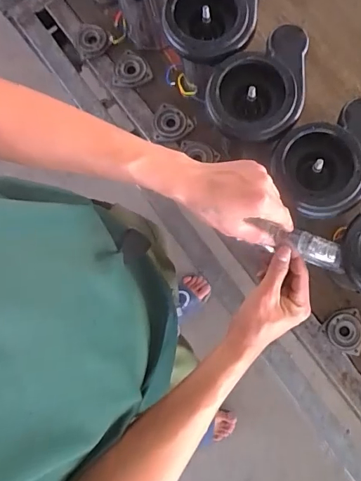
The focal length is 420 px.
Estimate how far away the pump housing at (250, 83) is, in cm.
56.6
